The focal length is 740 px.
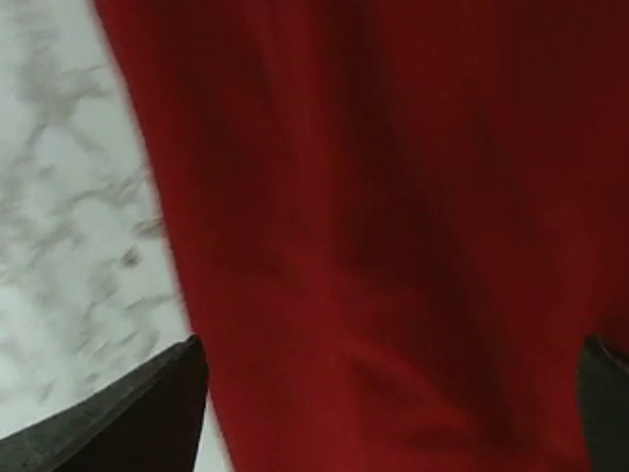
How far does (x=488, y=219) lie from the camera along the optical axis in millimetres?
173

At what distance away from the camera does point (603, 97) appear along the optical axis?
148 mm

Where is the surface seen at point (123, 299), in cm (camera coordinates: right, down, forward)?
(-6.0, 2.0, 24.2)

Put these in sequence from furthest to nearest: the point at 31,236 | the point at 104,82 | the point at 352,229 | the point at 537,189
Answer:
the point at 31,236 → the point at 104,82 → the point at 352,229 → the point at 537,189

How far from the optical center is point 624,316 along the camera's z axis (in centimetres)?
16.4

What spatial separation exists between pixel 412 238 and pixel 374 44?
0.047 metres

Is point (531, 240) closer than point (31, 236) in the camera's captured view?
Yes

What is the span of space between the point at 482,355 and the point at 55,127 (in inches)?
5.47

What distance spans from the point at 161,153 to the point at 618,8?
0.396 ft

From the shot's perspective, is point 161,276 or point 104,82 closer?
point 104,82

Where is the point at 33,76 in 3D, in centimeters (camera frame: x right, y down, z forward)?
(-7.9, -4.5, 22.1)

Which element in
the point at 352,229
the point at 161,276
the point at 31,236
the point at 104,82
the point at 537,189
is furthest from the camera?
the point at 31,236

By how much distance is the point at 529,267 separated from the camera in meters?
0.173

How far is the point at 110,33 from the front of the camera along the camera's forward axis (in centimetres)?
19.7

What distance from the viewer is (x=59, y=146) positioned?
22.8 cm

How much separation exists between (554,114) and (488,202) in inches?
1.06

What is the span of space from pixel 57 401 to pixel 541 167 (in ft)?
0.668

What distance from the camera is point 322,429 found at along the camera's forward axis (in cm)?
22.0

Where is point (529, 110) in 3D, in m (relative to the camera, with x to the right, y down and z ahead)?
(0.047, -0.027, 0.157)

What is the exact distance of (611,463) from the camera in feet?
0.399

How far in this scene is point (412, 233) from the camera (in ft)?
0.594

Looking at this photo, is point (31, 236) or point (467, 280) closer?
point (467, 280)

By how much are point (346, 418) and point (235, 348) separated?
39 mm
